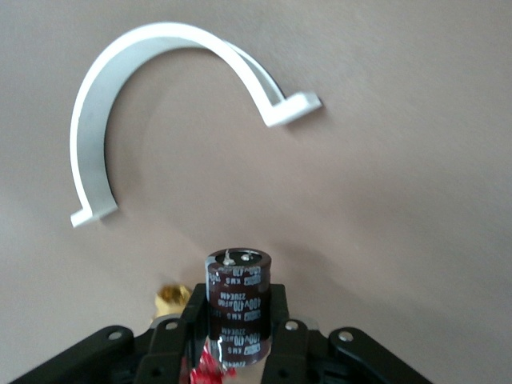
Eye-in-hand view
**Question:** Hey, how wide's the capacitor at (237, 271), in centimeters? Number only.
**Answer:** 2.6

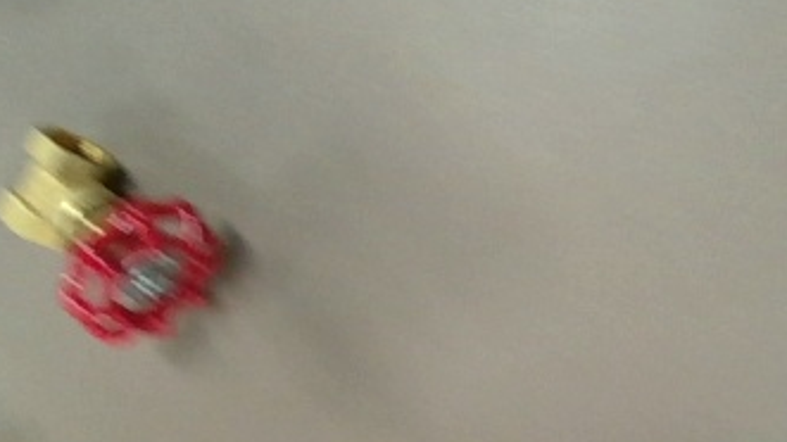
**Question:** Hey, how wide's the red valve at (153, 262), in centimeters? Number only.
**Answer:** 4.8

